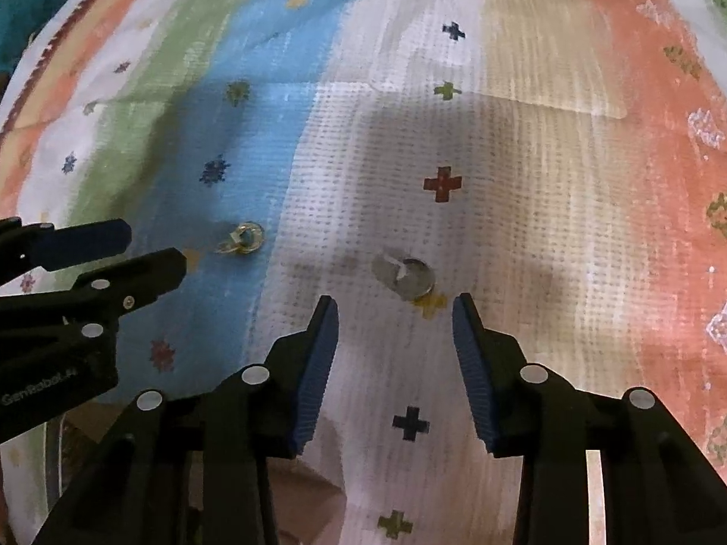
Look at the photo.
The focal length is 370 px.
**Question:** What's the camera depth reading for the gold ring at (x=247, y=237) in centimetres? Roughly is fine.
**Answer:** Approx. 19 cm

